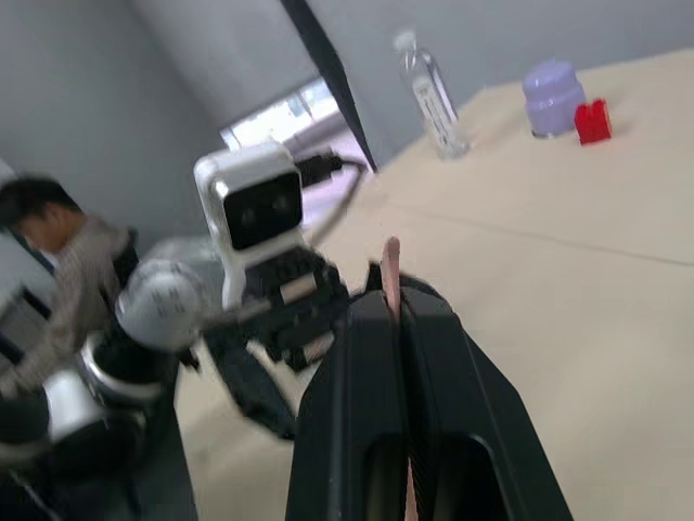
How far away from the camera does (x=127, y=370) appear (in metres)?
0.296

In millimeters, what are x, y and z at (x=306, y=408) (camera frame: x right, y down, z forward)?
(-7, 22, 65)

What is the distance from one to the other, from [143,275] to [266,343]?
0.127m

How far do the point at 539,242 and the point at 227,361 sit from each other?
0.325 meters

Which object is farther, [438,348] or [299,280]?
[299,280]

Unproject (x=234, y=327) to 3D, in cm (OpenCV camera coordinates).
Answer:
(-5.5, 3.2, 20.4)

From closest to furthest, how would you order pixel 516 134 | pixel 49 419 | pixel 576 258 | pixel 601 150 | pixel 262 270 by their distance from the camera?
1. pixel 262 270
2. pixel 49 419
3. pixel 576 258
4. pixel 601 150
5. pixel 516 134

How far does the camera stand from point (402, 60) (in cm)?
60.4

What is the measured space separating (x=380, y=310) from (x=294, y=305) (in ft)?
0.469

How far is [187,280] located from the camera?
0.277 meters

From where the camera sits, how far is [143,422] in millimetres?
311

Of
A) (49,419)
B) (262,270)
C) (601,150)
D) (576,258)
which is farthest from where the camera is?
(601,150)

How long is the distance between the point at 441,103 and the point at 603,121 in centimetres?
21.8

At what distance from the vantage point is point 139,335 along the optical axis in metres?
0.290

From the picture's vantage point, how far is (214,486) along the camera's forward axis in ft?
1.214

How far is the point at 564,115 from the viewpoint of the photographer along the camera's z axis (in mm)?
533

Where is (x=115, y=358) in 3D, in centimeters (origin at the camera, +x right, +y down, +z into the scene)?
(-16.3, 6.8, 29.5)

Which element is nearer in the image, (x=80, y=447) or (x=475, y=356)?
(x=475, y=356)

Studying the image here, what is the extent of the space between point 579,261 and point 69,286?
4.439 feet

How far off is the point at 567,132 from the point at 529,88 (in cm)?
7.5

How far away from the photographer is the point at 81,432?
0.287m

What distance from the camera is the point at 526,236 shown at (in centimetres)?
42.4

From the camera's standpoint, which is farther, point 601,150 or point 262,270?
point 601,150
